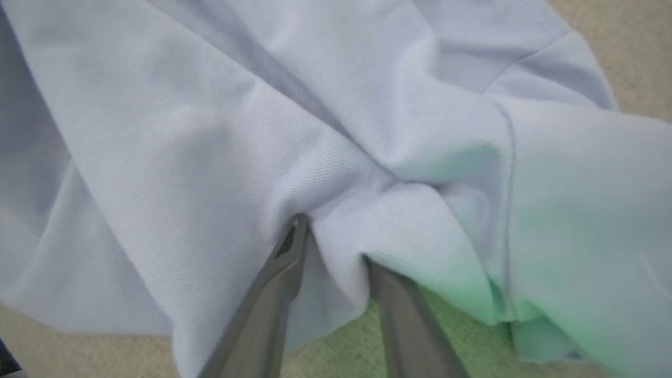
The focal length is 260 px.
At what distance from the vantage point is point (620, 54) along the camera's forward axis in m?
0.103

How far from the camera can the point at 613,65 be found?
0.335ft
